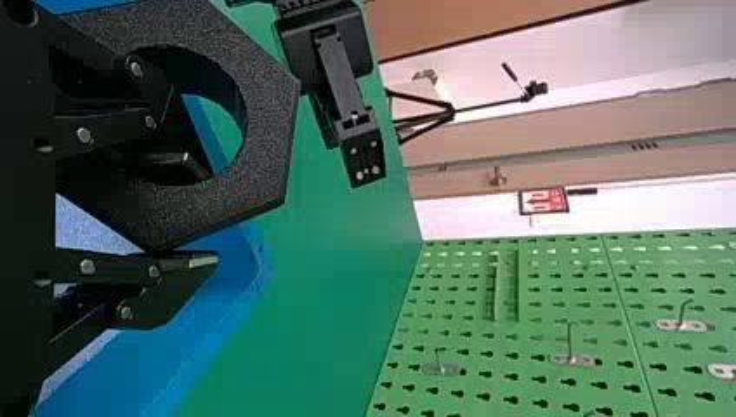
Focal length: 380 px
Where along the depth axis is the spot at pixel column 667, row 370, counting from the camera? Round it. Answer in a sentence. It's about 66 centimetres away.
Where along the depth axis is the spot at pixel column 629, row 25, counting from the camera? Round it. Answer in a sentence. It's about 194 centimetres away.
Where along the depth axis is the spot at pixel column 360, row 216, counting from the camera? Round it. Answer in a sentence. It's about 79 centimetres away.
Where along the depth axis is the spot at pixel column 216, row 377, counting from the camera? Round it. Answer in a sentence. It's about 42 centimetres away.
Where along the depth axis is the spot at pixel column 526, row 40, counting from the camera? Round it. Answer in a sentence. It's about 215 centimetres away.
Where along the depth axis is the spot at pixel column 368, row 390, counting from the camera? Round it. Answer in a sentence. It's about 77 centimetres away.
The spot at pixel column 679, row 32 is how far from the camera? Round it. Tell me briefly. 189 centimetres, roughly.
